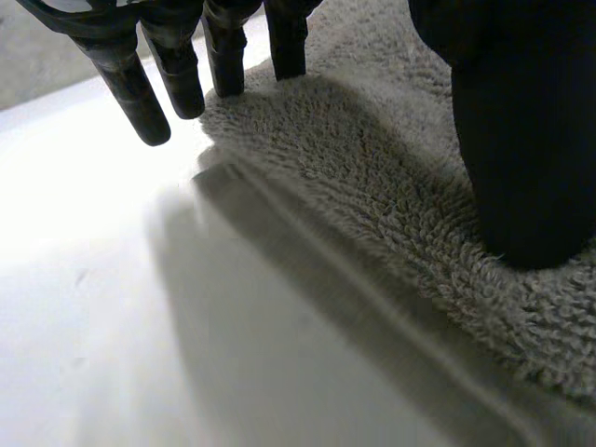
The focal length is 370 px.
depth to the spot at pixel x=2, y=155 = 15.5 inches
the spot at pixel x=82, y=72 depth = 21.8 inches
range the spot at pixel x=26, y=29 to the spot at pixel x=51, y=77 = 2.5 inches
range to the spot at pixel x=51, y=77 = 21.3 inches
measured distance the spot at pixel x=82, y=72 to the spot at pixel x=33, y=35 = 2.7 inches
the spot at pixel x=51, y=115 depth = 17.8 inches
